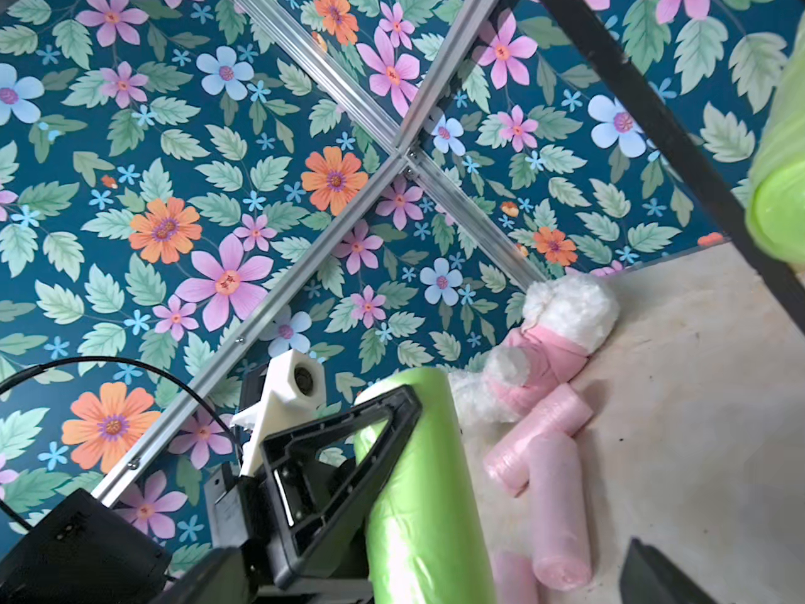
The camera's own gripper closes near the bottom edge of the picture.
In the pointing direction, the distance still to close between the jaws and the pale pink roll located at <562, 412> is 33 cm.
